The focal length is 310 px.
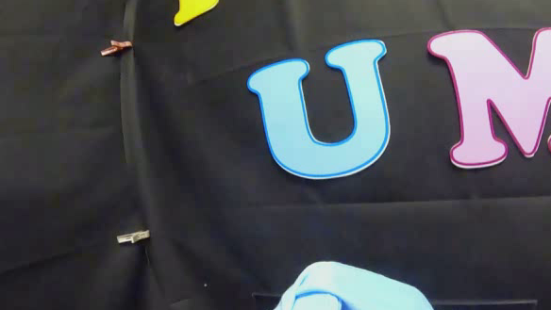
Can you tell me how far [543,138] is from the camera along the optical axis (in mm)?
405

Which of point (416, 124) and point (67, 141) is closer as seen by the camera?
point (416, 124)

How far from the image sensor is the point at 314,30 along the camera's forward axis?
619 millimetres

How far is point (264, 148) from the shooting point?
675 millimetres

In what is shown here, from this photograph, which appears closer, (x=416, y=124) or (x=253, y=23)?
(x=416, y=124)

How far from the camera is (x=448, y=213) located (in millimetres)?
491

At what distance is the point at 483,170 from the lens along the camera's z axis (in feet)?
1.521

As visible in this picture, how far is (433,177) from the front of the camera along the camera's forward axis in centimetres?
50.8

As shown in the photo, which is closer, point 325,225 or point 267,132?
point 325,225

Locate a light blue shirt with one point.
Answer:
(358, 308)

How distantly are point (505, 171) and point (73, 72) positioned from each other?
44.56 inches

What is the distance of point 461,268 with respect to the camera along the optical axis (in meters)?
0.470

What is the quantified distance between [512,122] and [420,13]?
0.303 meters

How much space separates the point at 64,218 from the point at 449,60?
3.227 ft

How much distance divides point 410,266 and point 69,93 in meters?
1.022

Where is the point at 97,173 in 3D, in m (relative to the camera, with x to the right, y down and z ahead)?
(-0.514, 0.042, 0.787)

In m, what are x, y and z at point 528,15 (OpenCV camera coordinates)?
(0.482, -0.357, 0.398)

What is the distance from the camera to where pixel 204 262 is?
786mm
